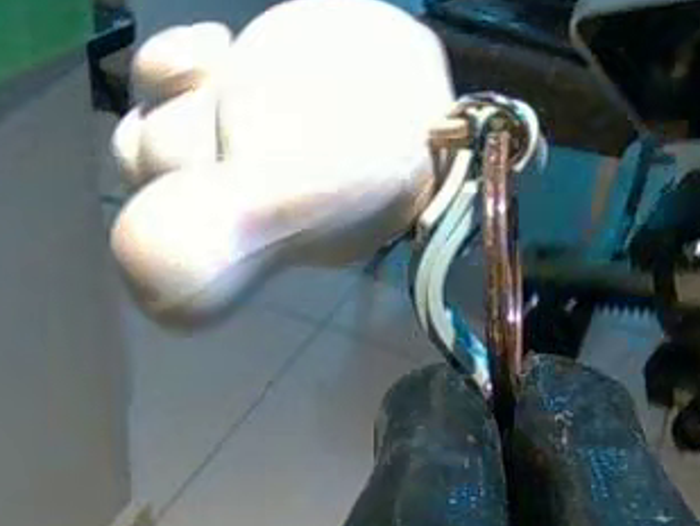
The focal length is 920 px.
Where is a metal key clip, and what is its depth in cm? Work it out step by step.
Position in the image: (492, 139)
Edges: (417, 251), (516, 262)
Apparent span = sqrt((516 - 417)**2 + (262 - 251)**2) = 100 px
True span ~ 1.1 cm
Distance = focal length * true span / apparent span = 920 * 1.1 / 100 = 10.1 cm
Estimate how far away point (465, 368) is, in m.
0.098
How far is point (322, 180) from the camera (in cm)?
10.6
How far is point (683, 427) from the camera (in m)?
0.188
